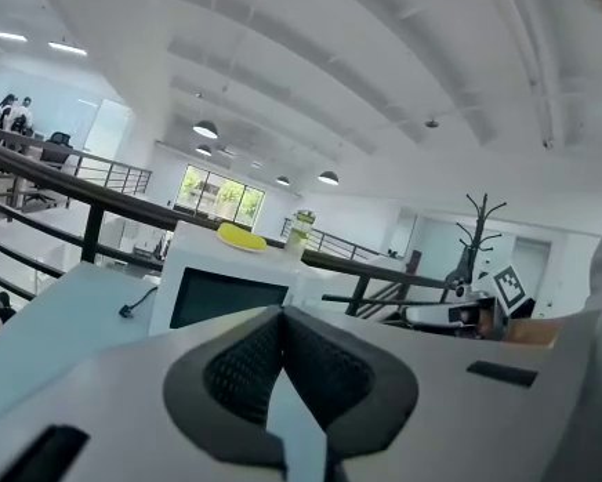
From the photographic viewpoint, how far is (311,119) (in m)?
4.310

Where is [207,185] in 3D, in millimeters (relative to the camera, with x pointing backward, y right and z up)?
(-6078, -2976, 1717)

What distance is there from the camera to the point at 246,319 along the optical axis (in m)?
0.097

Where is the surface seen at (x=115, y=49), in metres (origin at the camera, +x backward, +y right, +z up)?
(-1.369, -2.413, 2.423)

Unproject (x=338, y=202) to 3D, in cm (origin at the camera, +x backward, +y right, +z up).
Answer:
(-624.8, 116.8, 115.7)

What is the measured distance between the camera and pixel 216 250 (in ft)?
1.607

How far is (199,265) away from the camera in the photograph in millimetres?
430

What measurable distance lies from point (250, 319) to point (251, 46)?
13.807 feet

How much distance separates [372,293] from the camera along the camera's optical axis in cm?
391.2

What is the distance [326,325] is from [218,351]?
49 mm

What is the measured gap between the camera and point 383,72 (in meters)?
2.582

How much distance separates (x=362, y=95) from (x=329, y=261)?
3.556 meters

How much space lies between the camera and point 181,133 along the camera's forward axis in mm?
5256

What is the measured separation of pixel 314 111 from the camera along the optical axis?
4.204 metres

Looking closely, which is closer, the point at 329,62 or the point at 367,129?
the point at 329,62

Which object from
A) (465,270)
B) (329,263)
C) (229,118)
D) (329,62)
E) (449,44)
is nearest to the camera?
(329,263)

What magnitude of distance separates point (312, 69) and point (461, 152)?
139.40 inches

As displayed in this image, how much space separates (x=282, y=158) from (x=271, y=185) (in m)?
0.960

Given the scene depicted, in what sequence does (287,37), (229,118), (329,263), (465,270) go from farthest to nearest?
(229,118) > (287,37) > (465,270) > (329,263)

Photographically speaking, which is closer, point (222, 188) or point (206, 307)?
point (206, 307)

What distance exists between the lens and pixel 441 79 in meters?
2.094

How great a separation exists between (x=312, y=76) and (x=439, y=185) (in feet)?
11.890
